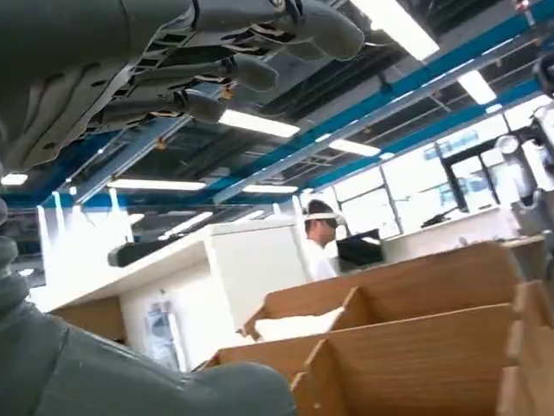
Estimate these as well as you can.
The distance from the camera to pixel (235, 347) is 26.2 centimetres.
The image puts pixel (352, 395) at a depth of 20.8 centimetres.
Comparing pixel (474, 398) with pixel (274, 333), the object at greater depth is pixel (274, 333).
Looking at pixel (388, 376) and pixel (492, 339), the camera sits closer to pixel (492, 339).
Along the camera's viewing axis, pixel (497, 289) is 20.6 centimetres out.
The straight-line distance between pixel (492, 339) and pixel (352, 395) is 8.3 centimetres.
